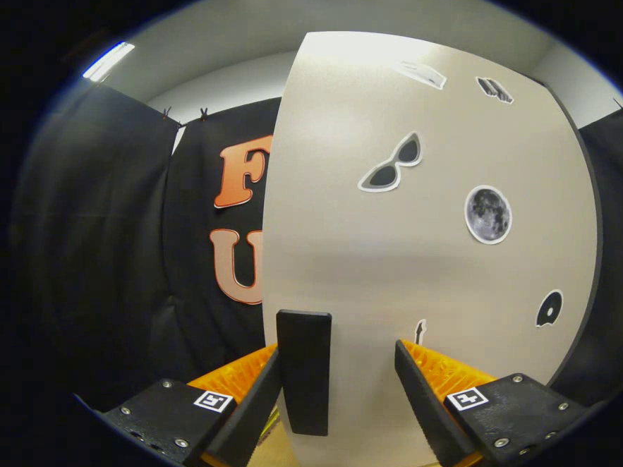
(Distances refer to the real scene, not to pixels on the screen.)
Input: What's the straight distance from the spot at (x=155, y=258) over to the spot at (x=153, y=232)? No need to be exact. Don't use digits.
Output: twelve centimetres
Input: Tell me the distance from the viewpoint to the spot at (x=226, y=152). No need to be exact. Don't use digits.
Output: eighty-two centimetres
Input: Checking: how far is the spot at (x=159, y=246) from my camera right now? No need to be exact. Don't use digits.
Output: eighty-four centimetres
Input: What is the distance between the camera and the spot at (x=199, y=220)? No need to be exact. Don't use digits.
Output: eighty-four centimetres
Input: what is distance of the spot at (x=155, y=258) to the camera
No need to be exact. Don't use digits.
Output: eighty-two centimetres
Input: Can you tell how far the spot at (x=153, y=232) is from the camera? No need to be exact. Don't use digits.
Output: eighty-two centimetres
